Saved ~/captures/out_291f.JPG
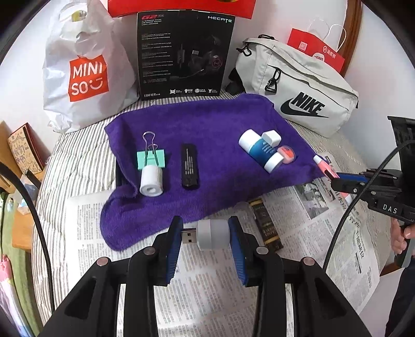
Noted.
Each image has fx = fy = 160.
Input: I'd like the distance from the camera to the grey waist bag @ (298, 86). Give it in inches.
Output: 11.3
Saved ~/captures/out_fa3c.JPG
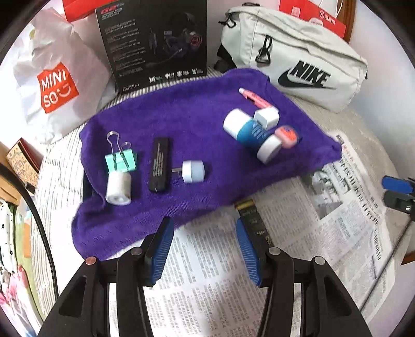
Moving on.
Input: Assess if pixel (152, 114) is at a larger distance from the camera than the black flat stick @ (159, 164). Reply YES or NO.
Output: YES
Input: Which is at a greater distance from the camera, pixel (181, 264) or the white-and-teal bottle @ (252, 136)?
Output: white-and-teal bottle @ (252, 136)
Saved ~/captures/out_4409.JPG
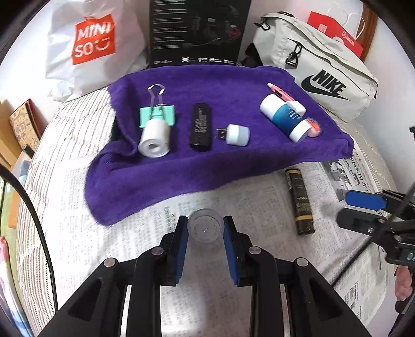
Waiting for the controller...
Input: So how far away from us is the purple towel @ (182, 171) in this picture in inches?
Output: 5.0
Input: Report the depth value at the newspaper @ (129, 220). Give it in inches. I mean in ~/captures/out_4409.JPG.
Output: 5.2
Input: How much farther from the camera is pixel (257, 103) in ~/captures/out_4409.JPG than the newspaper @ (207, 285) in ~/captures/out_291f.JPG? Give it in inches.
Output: 3.3
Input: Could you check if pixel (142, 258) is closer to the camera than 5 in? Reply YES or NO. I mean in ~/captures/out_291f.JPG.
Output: YES
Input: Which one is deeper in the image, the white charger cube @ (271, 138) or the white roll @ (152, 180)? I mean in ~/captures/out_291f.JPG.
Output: white charger cube
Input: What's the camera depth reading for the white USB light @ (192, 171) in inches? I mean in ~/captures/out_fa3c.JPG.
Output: 6.6
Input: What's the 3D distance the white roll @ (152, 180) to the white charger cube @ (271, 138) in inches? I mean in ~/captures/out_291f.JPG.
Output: 8.4
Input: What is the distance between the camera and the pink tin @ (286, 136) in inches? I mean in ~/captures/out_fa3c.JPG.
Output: 7.6
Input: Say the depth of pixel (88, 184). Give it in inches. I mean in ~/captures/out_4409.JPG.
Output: 4.3
